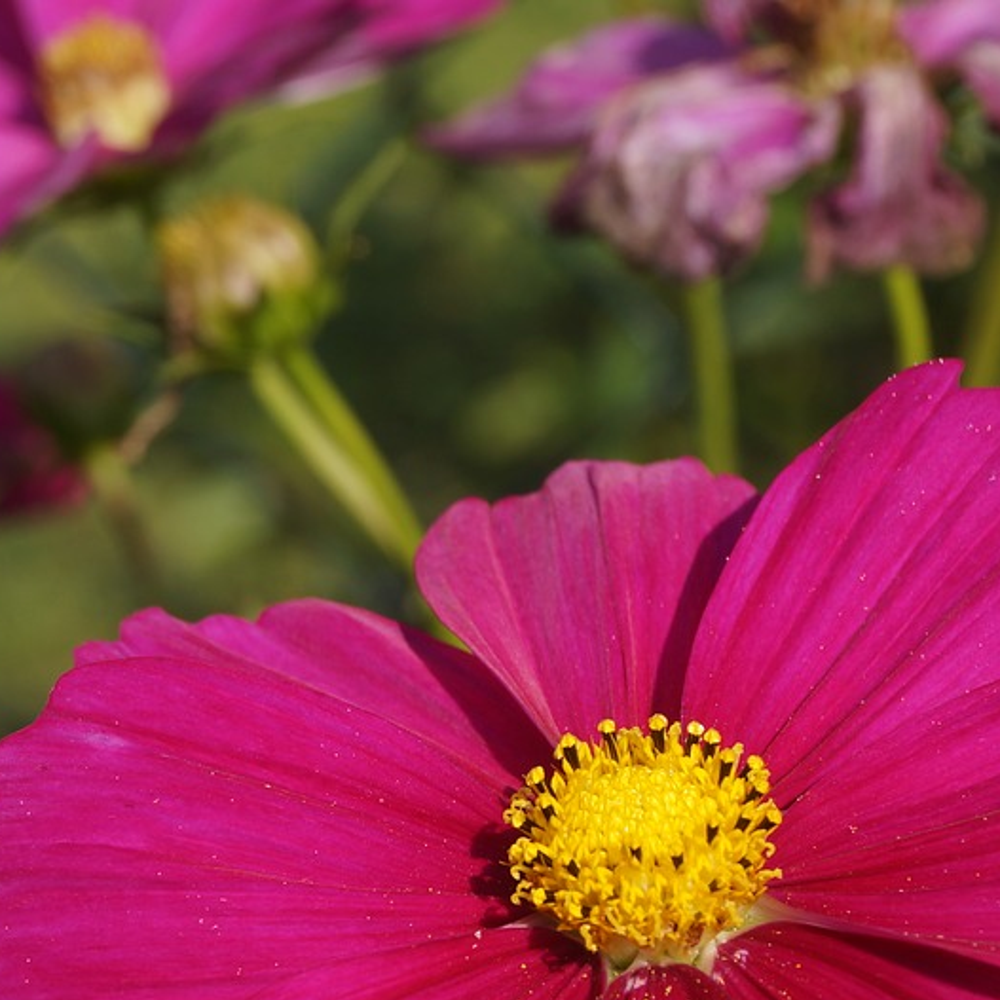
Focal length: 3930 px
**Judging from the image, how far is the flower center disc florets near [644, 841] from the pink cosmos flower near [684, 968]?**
about 0.9 centimetres

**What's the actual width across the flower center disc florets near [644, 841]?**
about 1.6 centimetres

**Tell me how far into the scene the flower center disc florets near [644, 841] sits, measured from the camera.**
about 22.4 centimetres

